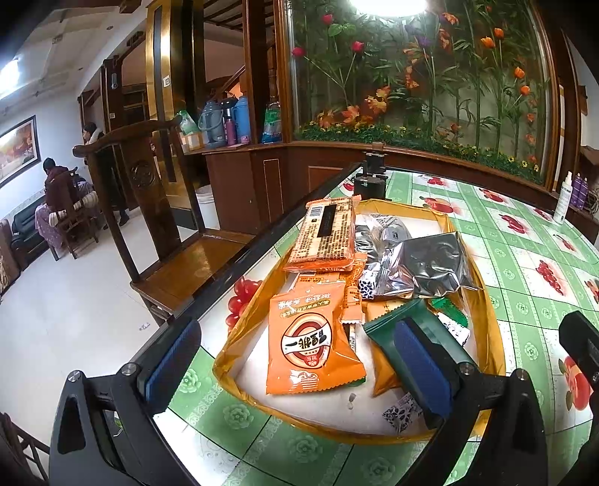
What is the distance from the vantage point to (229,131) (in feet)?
4.651

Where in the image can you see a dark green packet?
[419,318]

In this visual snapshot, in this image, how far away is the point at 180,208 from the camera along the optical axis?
1.988 m

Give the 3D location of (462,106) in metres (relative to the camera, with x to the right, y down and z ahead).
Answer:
(0.957, -0.845, 0.874)

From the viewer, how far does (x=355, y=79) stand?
41.13 inches

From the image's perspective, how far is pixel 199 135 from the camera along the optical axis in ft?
5.064

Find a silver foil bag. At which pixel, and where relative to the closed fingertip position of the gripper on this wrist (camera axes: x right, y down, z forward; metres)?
[430,265], offset (0.109, -0.023, 0.035)

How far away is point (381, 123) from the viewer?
1.146m

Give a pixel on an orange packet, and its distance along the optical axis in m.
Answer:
[312, 337], 0.151 m

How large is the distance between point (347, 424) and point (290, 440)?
0.129 feet

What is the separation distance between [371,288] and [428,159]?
123.1 centimetres

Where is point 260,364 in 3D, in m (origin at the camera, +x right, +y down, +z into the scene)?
(-0.028, 0.086, 0.158)

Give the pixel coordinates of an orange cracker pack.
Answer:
(325, 234)

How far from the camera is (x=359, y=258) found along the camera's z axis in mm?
229

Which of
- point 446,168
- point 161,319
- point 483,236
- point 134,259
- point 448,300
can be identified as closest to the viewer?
point 448,300

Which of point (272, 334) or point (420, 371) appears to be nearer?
point (420, 371)

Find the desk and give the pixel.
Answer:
(524, 262)

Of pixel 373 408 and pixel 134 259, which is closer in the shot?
pixel 373 408

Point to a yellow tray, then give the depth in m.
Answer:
(486,299), 0.142 m

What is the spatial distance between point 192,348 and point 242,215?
161.4cm

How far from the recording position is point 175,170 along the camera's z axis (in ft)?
5.831

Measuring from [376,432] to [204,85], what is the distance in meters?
2.401

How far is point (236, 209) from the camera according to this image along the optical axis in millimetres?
1633
